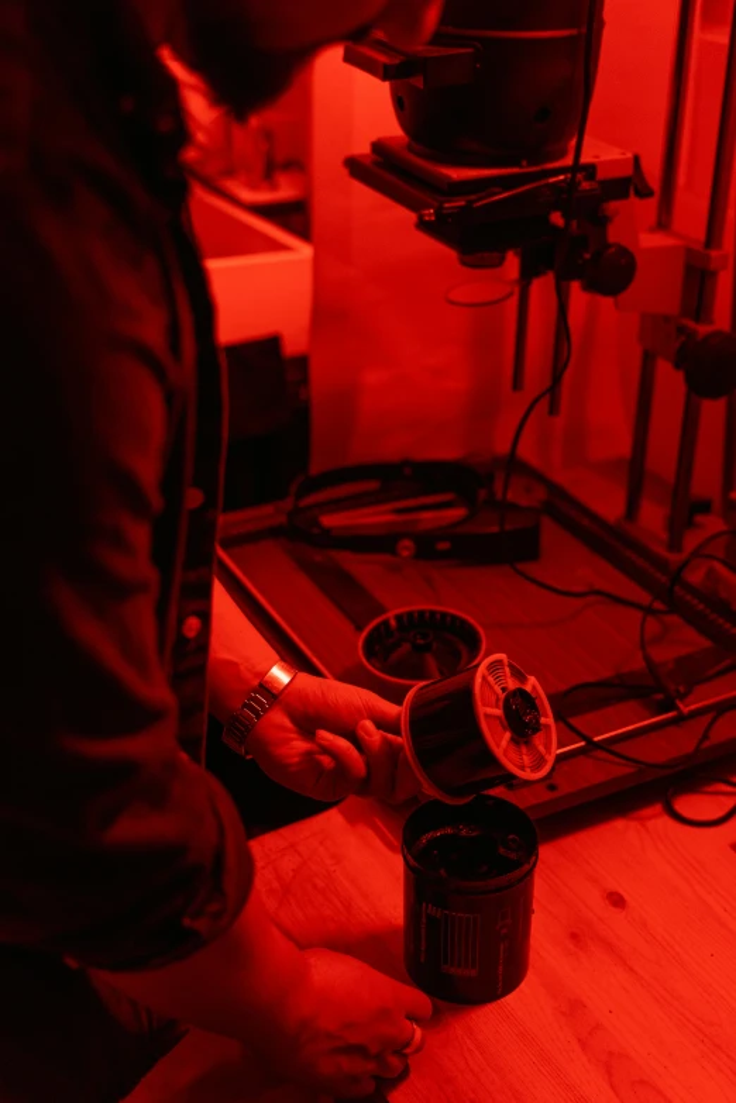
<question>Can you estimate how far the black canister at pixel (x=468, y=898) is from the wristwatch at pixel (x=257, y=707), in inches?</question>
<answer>7.6in</answer>
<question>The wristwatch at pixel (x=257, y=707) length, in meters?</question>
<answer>0.066m</answer>
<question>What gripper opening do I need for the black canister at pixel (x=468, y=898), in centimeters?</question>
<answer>8.0cm</answer>
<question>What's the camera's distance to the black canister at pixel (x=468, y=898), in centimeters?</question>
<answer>115.1cm</answer>
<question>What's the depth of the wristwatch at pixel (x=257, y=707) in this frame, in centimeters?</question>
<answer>123.9cm</answer>
